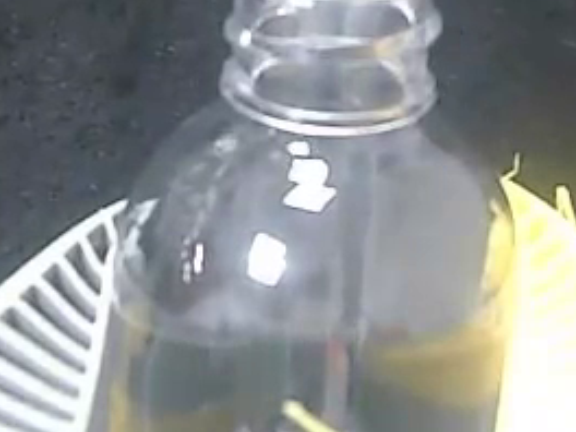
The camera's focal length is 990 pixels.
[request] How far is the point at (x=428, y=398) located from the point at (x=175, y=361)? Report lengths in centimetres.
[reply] 2.6
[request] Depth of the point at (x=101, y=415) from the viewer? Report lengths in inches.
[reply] 4.0
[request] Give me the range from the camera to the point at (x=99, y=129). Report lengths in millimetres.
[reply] 201
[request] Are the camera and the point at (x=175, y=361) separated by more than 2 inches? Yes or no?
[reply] yes
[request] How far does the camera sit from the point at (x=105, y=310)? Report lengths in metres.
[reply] 0.112
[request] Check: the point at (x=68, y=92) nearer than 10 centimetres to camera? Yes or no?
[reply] no
